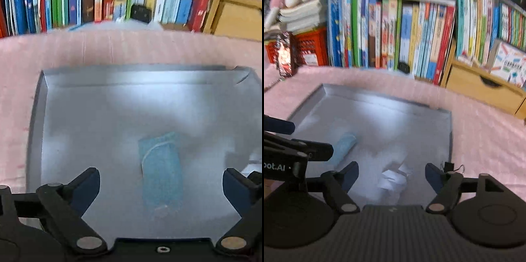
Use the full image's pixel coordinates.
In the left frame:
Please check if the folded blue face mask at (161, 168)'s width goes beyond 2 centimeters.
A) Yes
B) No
A)
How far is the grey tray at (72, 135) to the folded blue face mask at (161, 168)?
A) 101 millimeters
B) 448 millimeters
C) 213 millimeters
A)
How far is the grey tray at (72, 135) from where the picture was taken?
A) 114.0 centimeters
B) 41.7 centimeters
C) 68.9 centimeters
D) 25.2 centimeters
D)
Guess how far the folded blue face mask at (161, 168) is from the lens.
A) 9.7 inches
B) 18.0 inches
A)
